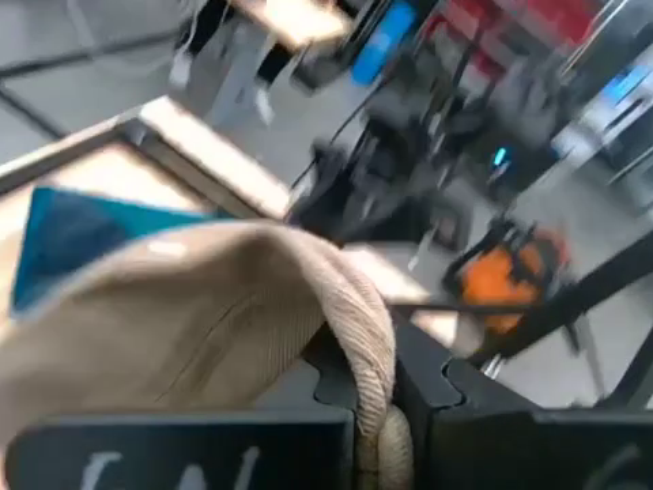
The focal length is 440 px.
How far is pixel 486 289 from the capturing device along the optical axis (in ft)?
8.235

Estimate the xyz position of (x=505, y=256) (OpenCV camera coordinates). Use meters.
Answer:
(1.015, 0.065, 2.499)

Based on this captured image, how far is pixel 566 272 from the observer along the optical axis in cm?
246.9

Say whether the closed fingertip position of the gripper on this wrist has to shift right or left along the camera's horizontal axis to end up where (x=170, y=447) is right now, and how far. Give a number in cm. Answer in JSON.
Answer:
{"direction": "left", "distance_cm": 2.2}

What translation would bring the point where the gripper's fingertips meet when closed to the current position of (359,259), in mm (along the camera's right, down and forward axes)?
(58, 9, 790)

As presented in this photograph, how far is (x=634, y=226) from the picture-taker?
478.2cm

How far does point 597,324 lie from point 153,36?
155.99 inches

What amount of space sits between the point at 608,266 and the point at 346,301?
0.655m

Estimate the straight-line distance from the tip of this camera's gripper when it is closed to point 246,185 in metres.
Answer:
0.766

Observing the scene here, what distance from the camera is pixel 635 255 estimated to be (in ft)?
1.924

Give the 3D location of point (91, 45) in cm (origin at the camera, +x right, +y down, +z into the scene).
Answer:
(-131.1, -111.4, 244.3)

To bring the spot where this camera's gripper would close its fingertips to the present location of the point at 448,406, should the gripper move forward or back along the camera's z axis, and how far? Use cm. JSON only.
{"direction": "back", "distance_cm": 5.0}

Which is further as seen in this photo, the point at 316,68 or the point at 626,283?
the point at 316,68

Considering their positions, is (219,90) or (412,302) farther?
(219,90)

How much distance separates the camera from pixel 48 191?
0.527 m

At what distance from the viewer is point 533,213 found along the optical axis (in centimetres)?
407.1

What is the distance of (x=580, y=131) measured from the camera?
380.2cm

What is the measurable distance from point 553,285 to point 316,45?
5.590 feet

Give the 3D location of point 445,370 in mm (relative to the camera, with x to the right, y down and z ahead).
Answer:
(19, 20, 70)

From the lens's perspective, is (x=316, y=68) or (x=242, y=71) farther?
(x=242, y=71)

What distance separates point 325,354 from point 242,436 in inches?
1.68

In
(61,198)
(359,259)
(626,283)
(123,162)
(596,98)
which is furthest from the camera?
(596,98)

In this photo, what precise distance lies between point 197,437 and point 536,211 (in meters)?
4.524

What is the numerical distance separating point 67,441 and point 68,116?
2360 millimetres

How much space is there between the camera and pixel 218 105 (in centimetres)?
259.9

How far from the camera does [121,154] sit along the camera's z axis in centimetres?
73.3

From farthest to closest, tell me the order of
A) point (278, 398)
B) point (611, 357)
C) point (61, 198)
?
point (611, 357) → point (61, 198) → point (278, 398)
